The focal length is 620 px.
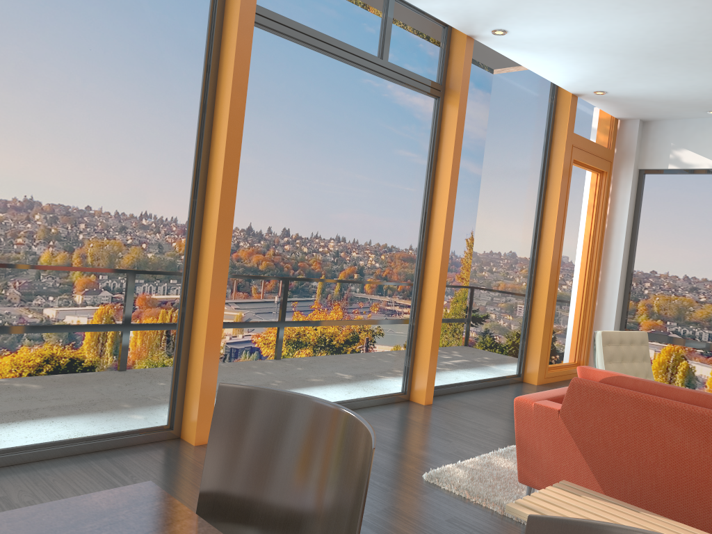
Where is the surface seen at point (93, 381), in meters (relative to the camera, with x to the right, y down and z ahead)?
(-1.45, 0.66, 3.41)

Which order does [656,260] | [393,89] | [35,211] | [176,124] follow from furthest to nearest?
[656,260]
[393,89]
[176,124]
[35,211]

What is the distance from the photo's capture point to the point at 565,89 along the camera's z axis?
644 cm

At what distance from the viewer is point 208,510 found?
53.8 inches

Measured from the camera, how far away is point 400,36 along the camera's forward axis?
16.0 ft

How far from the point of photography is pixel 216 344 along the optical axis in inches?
147

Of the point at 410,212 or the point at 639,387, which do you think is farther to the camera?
the point at 410,212

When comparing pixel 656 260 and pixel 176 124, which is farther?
pixel 656 260

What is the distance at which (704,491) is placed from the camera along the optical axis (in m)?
2.50

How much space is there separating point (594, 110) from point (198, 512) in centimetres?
704

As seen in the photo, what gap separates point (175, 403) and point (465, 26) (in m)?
3.61

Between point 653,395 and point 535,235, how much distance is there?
4168 millimetres

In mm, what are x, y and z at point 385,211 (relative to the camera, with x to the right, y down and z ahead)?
(238, -401, 4958)

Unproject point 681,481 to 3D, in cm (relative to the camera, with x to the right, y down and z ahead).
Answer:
(135, 91, 256)

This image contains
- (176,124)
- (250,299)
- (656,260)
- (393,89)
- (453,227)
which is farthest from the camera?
(656,260)

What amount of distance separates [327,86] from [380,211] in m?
1.07

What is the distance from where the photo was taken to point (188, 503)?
291cm

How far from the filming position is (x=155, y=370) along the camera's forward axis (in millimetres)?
3665

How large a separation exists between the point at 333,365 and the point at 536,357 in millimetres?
2901

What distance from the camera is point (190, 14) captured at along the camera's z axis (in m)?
3.60

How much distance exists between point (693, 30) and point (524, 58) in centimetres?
142

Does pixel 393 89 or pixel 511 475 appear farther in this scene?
pixel 393 89

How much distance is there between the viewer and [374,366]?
5.05m
